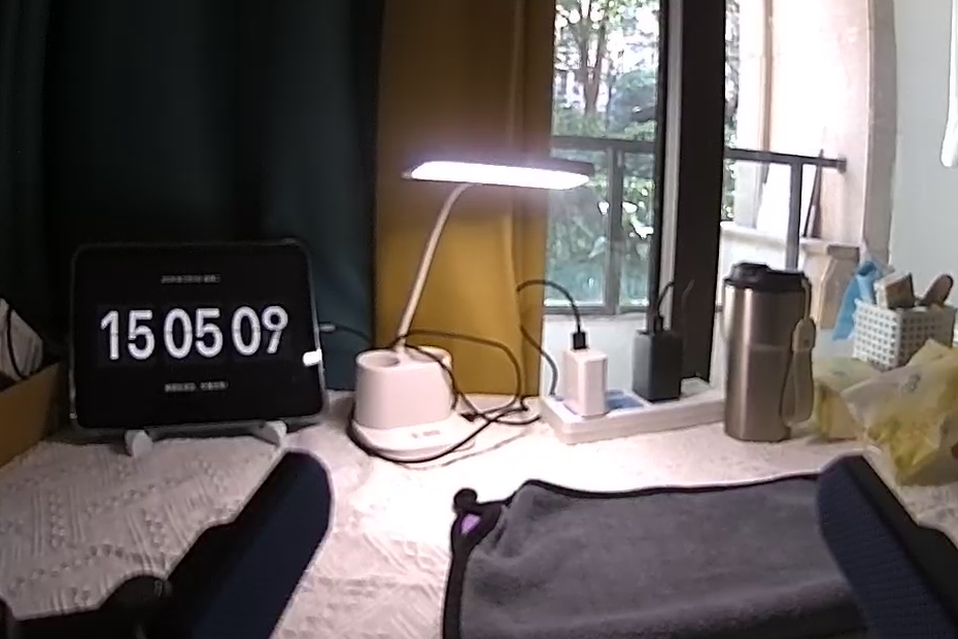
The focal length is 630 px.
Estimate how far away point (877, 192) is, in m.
2.305
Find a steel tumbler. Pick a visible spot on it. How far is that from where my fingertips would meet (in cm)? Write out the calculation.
Where the fingertips would meet: at (567, 453), depth ~ 13.1 cm
Steel tumbler: at (766, 365), depth ~ 56.9 cm
Ahead = object depth - fingertip depth = 56.9 - 13.1 = 43.8 cm
Right of the fingertips ~ 18.6 cm
Down from the fingertips ~ 3.7 cm
Total distance = sqrt(ahead**2 + right**2 + down**2) = sqrt(43.8**2 + 18.6**2 + 3.7**2) = 47.7 cm
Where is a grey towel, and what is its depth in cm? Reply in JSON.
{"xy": [646, 576], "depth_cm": 35.3}
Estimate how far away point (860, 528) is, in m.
0.094
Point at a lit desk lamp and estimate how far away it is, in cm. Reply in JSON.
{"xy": [409, 406], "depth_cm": 56.5}
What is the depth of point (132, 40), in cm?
50.6
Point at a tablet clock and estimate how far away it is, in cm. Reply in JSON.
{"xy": [195, 334], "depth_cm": 51.8}
